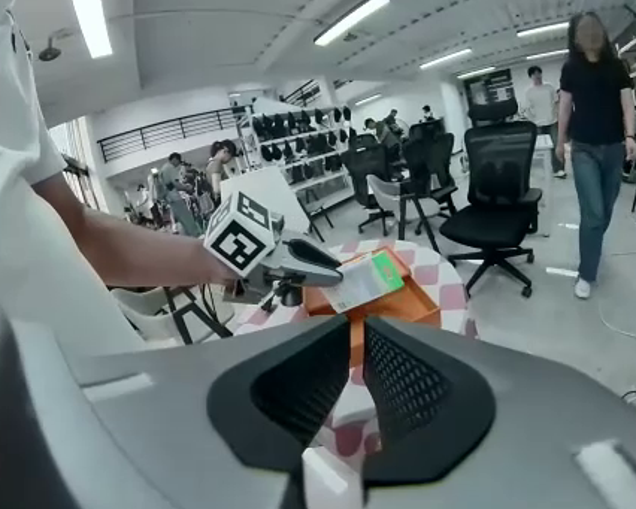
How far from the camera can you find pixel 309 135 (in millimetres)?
3376

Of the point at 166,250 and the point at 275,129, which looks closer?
the point at 166,250

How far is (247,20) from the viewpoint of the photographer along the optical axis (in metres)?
1.756

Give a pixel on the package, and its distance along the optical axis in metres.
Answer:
(369,275), 0.339 metres

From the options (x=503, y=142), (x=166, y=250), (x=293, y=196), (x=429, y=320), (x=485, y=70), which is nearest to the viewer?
(x=166, y=250)

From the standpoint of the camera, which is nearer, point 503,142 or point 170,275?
point 170,275

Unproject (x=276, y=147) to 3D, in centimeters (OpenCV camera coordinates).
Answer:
(-65.9, -157.3, 313.7)

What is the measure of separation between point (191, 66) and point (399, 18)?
3250 millimetres

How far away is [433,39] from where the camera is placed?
110.09 inches

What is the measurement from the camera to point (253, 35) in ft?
6.897

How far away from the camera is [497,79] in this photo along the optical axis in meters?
3.169

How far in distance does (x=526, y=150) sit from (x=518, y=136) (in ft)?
0.335

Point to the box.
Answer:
(396,312)

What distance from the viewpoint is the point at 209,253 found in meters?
0.319

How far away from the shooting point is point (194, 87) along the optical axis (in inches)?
105.07

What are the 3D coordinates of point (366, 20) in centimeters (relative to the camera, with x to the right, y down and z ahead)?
(55.6, -335.1, 212.2)

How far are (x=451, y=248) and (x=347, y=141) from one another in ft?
9.970

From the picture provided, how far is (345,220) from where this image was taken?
3.298 metres

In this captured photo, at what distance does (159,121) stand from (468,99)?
841.6 centimetres
